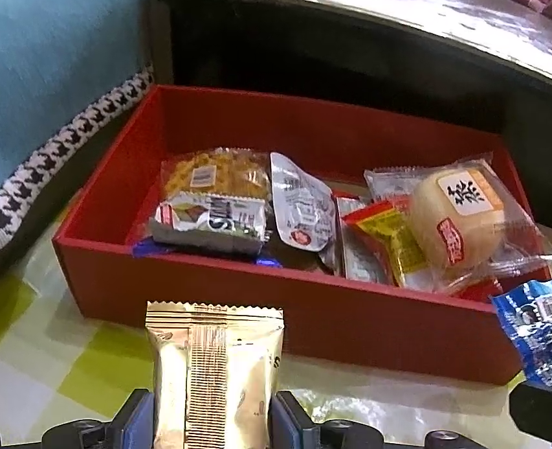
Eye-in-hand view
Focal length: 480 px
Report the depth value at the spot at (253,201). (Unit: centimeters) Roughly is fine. about 30 centimeters
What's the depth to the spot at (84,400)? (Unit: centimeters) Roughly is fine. about 25 centimeters
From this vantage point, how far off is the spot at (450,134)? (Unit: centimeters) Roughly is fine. about 36 centimeters
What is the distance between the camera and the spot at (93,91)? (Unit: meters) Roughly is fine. about 0.34 meters
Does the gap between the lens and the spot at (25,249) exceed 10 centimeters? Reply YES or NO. YES
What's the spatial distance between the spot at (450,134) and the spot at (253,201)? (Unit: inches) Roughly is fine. about 7 inches
